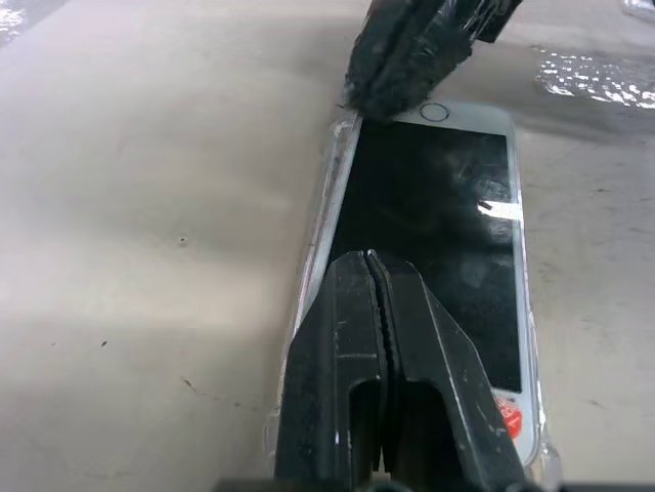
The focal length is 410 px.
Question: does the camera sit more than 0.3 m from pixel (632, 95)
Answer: no

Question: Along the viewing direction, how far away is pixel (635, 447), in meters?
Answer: 0.089 m

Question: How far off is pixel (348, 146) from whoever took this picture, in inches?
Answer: 5.5 in

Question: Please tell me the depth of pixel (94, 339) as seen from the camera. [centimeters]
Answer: 9.9 cm

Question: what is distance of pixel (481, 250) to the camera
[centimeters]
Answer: 11.5 cm

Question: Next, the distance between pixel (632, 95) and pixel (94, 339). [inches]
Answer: 8.8 in

